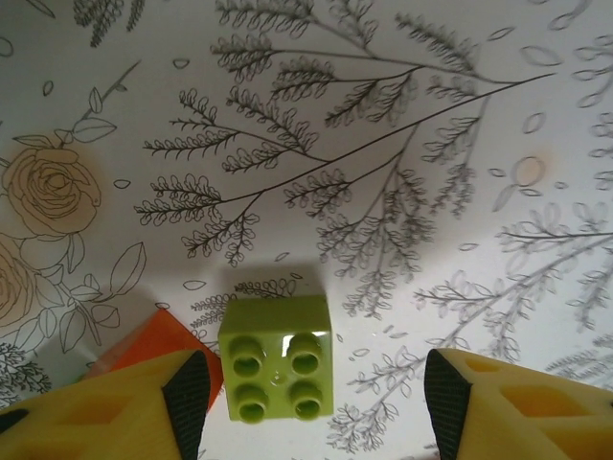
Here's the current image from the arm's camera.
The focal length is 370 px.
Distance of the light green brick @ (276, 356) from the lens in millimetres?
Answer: 105 millimetres
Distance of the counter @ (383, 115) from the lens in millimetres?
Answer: 103 millimetres
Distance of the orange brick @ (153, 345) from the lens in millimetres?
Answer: 110 millimetres
